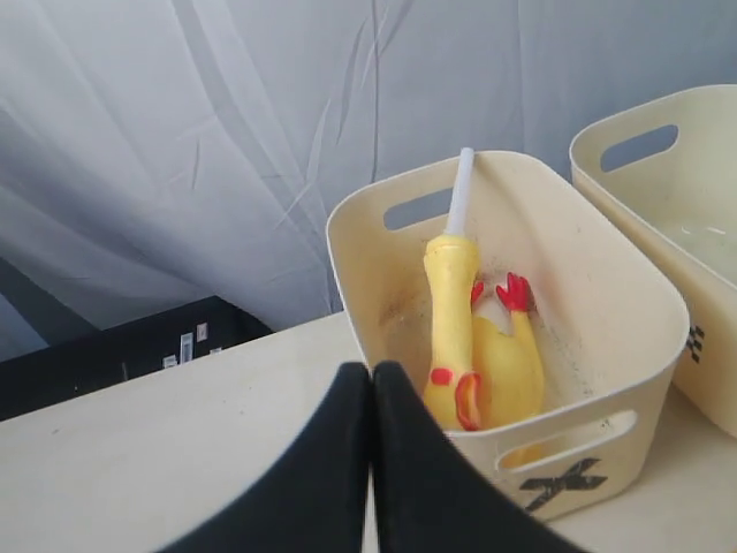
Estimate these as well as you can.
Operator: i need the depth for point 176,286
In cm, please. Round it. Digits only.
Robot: 87
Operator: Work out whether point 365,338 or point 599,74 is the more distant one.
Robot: point 599,74
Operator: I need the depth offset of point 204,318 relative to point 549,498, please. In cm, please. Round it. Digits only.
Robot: 57
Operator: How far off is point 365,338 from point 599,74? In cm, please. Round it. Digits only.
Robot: 43
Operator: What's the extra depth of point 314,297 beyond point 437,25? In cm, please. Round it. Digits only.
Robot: 23
